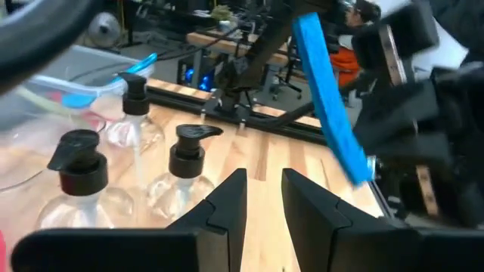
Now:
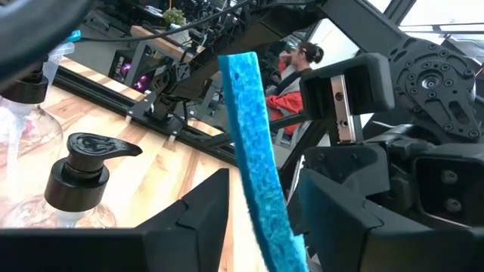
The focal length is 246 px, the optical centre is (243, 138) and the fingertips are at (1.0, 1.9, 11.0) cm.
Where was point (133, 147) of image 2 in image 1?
[216, 129]
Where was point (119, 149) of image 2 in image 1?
[207, 131]
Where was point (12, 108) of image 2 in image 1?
[132, 120]
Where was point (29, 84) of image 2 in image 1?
[138, 101]
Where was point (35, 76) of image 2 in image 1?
[141, 95]
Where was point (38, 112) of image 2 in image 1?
[146, 120]
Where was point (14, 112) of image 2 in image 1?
[133, 123]
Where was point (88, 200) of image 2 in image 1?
[195, 169]
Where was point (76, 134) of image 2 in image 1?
[179, 125]
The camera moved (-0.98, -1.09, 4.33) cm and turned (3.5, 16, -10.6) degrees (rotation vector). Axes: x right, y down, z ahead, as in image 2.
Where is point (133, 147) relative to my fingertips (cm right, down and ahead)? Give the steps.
Match in image 1: (216, 129)
Lens distortion: small
Corrected for the turn = (216, 129) rotated by (-3.5, -16, 10.6) degrees = (144, 132)
Shift in y = 132 − 147 = -15 px
Pixels from centre = 132 − 138 = -6 px
Depth = (focal length × move down − pixels from centre × move ahead) ÷ shift = (246 × (-1.09) − (-6) × 4.33) ÷ (-15) = (-268.14 − (-25.98)) ÷ (-15) = -242.16 ÷ (-15) = 16.1 cm
Right of the camera = (x − centre x) × depth ÷ focal length = (133 − 243) × 16.1 ÷ 246 = -7.2 cm
Down from the camera = (y − centre y) × depth ÷ focal length = (147 − 138) × 16.1 ÷ 246 = 0.6 cm
Offset = (right, down, depth) − fingertips = (-7.2, 0.6, 16.1) − (1.0, 1.9, 11.0) = (-8.2, -1.3, 5.1) cm
Between the fingers? no
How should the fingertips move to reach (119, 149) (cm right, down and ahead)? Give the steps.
Match in image 1: (207, 131)
Lens distortion: small
Corrected for the turn = (207, 131) rotated by (-3.5, -16, 10.6) degrees = (133, 132)
Shift in y = 132 − 149 = -17 px
Pixels from centre = 132 − 138 = -6 px
Depth = (focal length × move down − pixels from centre × move ahead) ÷ shift = (246 × (-1.09) − (-6) × 4.33) ÷ (-17) = (-268.14 − (-25.98)) ÷ (-17) = -242.16 ÷ (-17) = 14.2 cm
Right of the camera = (x − centre x) × depth ÷ focal length = (119 − 243) × 14.2 ÷ 246 = -7.2 cm
Down from the camera = (y − centre y) × depth ÷ focal length = (149 − 138) × 14.2 ÷ 246 = 0.6 cm
Offset = (right, down, depth) − fingertips = (-7.2, 0.6, 14.2) − (1.0, 1.9, 11.0) = (-8.2, -1.3, 3.2) cm
Between the fingers? no
